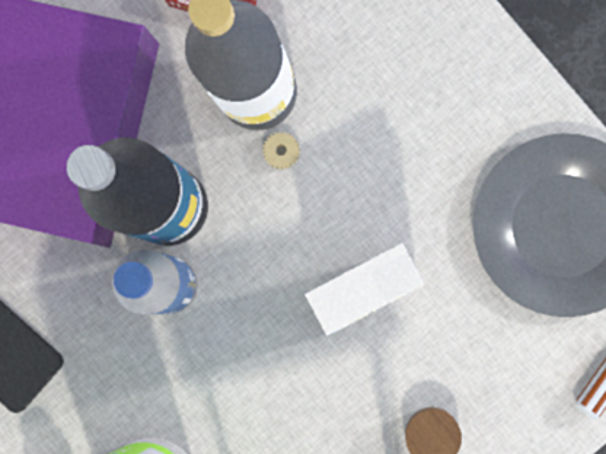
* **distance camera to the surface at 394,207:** 43.4 inches
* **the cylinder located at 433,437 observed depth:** 41.4 inches
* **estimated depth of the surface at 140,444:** 41.1 inches
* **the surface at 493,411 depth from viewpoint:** 42.5 inches
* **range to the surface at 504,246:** 42.6 inches
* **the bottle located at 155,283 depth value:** 38.2 inches
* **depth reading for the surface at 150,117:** 44.3 inches
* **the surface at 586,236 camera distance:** 42.6 inches
